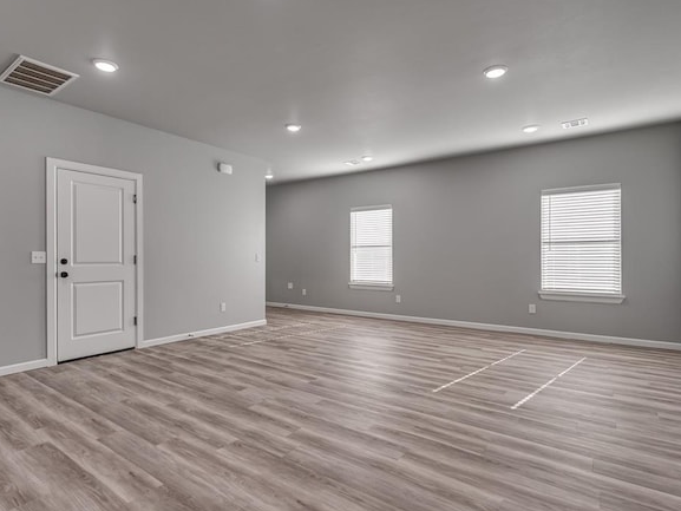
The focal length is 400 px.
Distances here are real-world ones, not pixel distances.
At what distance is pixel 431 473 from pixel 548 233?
189 inches

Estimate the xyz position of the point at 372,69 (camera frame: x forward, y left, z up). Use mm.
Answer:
(3532, -273, 1612)

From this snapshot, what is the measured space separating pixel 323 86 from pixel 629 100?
319 cm

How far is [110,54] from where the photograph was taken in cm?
321

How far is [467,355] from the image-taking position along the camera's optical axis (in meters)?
4.62

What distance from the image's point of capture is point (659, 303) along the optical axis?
5.15 m

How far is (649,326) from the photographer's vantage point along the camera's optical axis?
521 cm

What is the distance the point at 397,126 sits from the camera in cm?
513

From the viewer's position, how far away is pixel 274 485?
1942 mm

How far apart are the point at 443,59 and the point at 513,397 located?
9.16ft

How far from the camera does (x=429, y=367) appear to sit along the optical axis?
409 cm

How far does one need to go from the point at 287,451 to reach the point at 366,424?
2.04ft

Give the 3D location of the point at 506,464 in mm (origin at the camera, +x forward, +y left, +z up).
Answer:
(2167, -886, -1116)

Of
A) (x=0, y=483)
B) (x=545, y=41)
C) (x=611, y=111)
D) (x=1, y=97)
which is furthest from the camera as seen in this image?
(x=611, y=111)

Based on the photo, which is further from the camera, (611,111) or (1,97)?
(611,111)

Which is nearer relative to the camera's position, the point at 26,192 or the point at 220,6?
the point at 220,6

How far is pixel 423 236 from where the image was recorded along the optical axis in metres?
7.10

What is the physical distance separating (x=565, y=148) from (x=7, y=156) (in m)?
6.63

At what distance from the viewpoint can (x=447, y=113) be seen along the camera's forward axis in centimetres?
466

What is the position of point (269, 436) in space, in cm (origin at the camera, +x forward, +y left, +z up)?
(248, 44, -112)

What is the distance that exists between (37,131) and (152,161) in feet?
4.18

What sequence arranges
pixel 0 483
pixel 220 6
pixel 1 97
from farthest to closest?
pixel 1 97 > pixel 220 6 > pixel 0 483

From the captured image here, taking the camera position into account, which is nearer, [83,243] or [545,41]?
[545,41]
